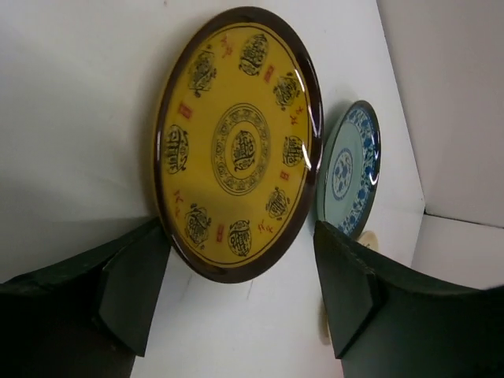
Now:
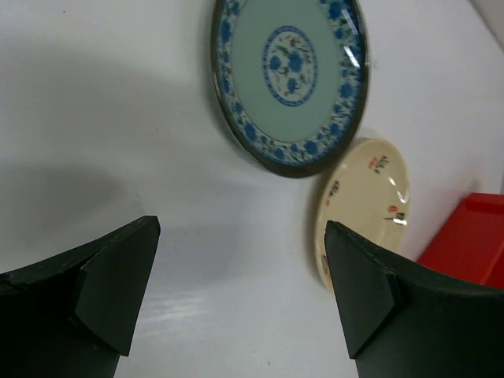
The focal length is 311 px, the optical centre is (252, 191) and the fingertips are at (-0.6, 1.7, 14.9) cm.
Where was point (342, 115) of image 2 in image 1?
[357, 210]
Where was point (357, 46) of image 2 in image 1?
[373, 167]
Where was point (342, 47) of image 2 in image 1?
[364, 166]
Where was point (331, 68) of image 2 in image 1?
[357, 178]
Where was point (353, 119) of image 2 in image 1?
[362, 214]
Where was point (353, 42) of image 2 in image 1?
[371, 164]
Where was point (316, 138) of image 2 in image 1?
[343, 224]
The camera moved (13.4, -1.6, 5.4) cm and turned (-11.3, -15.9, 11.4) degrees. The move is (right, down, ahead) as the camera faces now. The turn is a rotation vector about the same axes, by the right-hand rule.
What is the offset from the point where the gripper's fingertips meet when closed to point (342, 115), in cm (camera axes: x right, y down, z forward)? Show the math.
Match in image 1: (357, 210)
Lens distortion: small
Without the rotation = (357, 210) rotated by (11.3, 15.9, -11.4) degrees = (464, 112)
Disparity in x = 464 − 342 = 122 px
Pixels from centre = 464 − 252 = 212 px
Depth = (focal length × move right − pixels from centre × move ahead) / disparity = (311 × 13.4 − 212 × 5.4) / 122 = (4167.4 − 1144.8) / 122 = 3022.6 / 122 = 24.8 cm
Right of the camera = (x − centre x) × depth / focal length = (342 − 252) × 24.8 / 311 = 7.2 cm
Down from the camera = (y − centre y) × depth / focal length = (115 − 191) × 24.8 / 311 = -6.1 cm
Offset = (right, down, depth) − fingertips = (7.2, -6.1, 24.8) − (-0.6, 1.7, 14.9) = (7.8, -7.8, 9.9) cm
Would closing now pinch that exact spot? no
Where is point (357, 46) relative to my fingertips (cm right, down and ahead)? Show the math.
Match in image 1: (373, 167)
Lens distortion: small
Without the rotation = (373, 167) rotated by (11.3, 15.9, -11.4) degrees = (481, 55)
Disparity in x = 481 − 357 = 124 px
Pixels from centre = 481 − 252 = 229 px
Depth = (focal length × move right − pixels from centre × move ahead) / disparity = (311 × 13.4 − 229 × 5.4) / 124 = (4167.4 − 1236.6) / 124 = 2930.8 / 124 = 23.6 cm
Right of the camera ≈ 8.1 cm
Down from the camera ≈ -11.2 cm
Offset = (right, down, depth) − fingertips = (8.1, -11.2, 23.6) − (-0.6, 1.7, 14.9) = (8.7, -12.9, 8.7) cm
Would closing now pinch that exact spot? no
